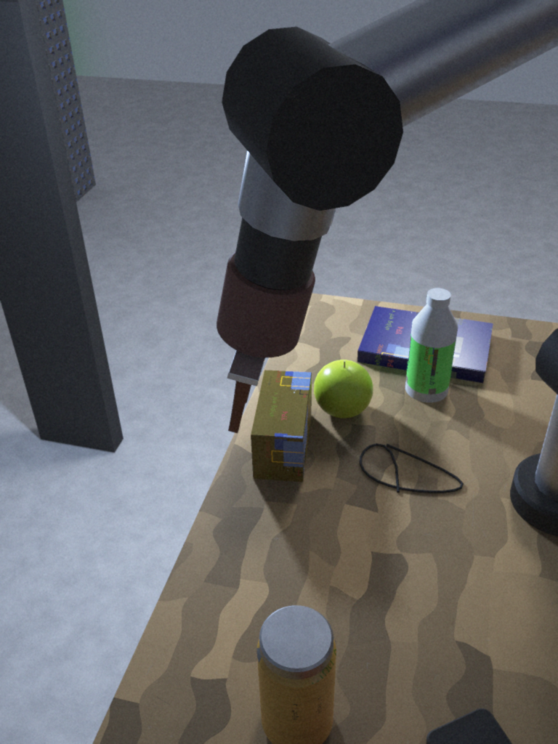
Operator: Judging by depth only, is the jar near column 296, row 676 nearer to the viewer than the box near column 282, row 426?
1. Yes 2. No
Robot: 1
Operator: For this image, is the camera closer to the surface at column 398, row 327 or not, when compared with the surface at column 168, row 271?
1. No 2. Yes
Robot: 2
Operator: Please determine how far apart the bottle near column 431, row 349 and the jar near column 296, row 676 are.
1. 52.1 centimetres 2. 220.5 centimetres 3. 136.3 centimetres 4. 84.3 centimetres
Robot: 1
Operator: Which lies at the greater depth: the bottle near column 431, row 349 or the surface at column 190, row 567?
1. the surface at column 190, row 567 2. the bottle near column 431, row 349
Robot: 2
Operator: What's the range from the camera to the surface at column 431, row 330?
1. 275.3 centimetres 2. 97.9 centimetres 3. 164.1 centimetres 4. 461.7 centimetres
Robot: 2
